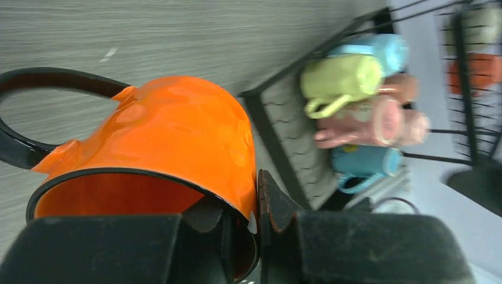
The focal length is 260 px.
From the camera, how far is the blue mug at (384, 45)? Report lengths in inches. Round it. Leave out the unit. 17
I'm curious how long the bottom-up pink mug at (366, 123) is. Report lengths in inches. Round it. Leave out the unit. 6
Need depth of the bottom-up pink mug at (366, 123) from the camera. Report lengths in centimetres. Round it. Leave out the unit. 41
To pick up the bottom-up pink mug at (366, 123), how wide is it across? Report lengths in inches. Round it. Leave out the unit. 3
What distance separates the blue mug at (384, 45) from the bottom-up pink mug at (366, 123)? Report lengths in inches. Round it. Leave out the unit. 5
